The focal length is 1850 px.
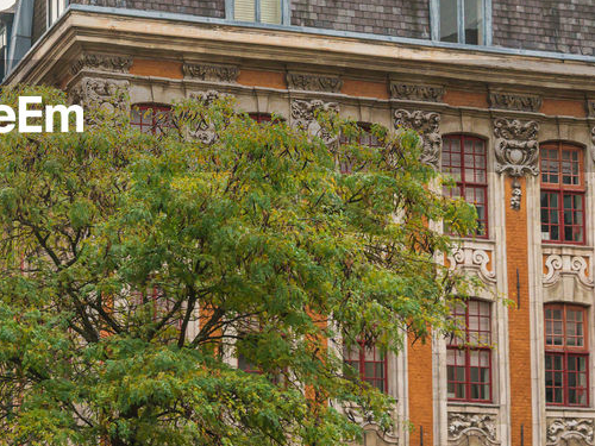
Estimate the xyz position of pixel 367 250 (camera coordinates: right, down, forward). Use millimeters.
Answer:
(1099, 431, 29771)

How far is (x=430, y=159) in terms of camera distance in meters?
38.7

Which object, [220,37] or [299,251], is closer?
[299,251]

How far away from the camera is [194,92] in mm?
36786

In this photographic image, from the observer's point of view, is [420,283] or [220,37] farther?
[220,37]

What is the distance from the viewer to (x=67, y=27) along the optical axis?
3574 centimetres

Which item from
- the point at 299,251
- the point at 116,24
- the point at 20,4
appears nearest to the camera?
the point at 299,251

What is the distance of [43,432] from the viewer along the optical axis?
25950 mm

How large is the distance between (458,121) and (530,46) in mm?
2780

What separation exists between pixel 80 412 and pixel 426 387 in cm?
1095

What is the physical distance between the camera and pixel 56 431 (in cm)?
2589

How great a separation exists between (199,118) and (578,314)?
12538 millimetres

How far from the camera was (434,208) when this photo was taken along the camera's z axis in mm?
29200

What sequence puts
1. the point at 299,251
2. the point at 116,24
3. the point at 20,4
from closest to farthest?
the point at 299,251 → the point at 116,24 → the point at 20,4

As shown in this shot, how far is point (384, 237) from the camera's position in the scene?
95.3 ft

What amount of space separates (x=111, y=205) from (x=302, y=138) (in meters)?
3.20

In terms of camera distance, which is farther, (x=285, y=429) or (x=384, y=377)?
(x=384, y=377)

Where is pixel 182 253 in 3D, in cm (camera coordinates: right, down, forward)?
(-165, 45, 2666)

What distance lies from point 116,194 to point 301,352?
12.3 ft

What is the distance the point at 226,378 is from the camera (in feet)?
85.6

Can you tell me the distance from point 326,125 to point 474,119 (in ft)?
29.3

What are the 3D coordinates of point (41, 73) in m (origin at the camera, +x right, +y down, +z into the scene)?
(-5.28, -3.09, 37.90)

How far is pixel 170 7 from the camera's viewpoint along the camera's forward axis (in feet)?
124
